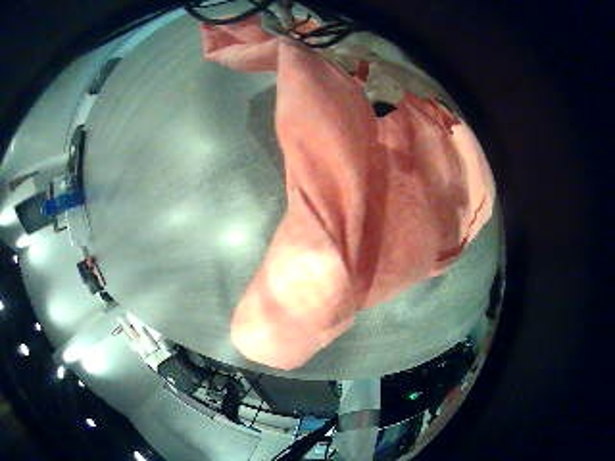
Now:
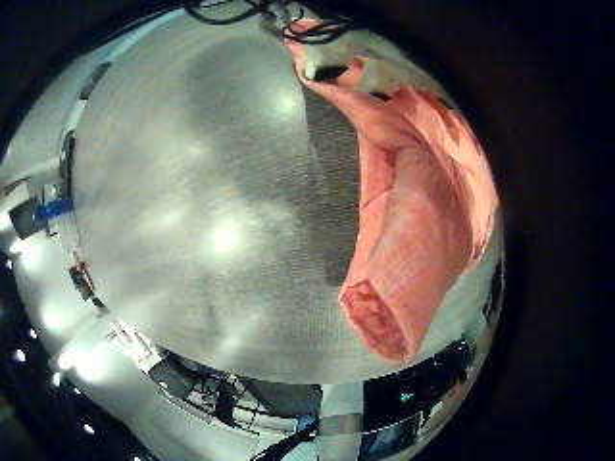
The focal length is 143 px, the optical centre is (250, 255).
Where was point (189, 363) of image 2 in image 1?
[197, 359]
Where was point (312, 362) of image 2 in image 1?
[345, 357]
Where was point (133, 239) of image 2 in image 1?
[155, 230]
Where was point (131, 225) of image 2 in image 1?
[154, 215]
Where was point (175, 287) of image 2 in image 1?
[205, 282]
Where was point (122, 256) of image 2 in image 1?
[139, 249]
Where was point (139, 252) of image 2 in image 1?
[162, 245]
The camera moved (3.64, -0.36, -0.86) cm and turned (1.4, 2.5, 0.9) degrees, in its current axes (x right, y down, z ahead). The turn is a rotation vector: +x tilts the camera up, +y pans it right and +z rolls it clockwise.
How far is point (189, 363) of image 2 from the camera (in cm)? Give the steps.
Same point in image 1: (197, 359)
Lens distortion: too large to triangulate
Depth by eye ≈ 111.1 cm
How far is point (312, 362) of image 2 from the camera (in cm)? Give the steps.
Same point in image 1: (345, 357)
Lens distortion: too large to triangulate
Depth by eye ≈ 14.2 cm
